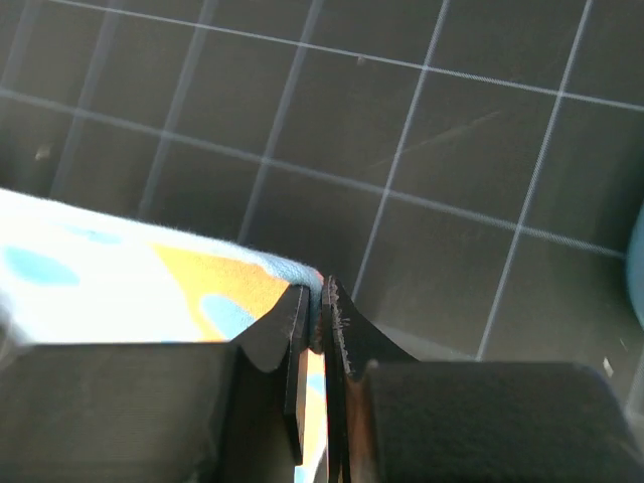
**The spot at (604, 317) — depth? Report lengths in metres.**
About 0.277 m from the camera.

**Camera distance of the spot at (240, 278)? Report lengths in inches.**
I'd say 6.8 in.

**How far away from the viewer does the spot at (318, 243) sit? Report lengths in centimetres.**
About 32.6 cm from the camera.

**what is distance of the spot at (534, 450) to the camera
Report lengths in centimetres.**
I'd estimate 2.9 cm.

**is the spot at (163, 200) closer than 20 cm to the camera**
no

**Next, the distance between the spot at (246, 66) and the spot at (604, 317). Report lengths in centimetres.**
My estimate is 35.0 cm.

